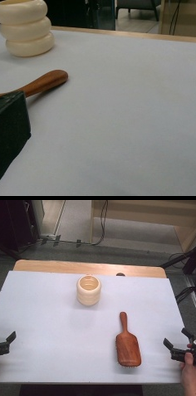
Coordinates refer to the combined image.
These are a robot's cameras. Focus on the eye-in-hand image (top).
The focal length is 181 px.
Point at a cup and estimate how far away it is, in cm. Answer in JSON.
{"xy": [24, 27], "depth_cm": 34.1}
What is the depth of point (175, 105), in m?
0.218
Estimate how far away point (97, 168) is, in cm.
15.7
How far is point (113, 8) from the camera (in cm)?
208.8
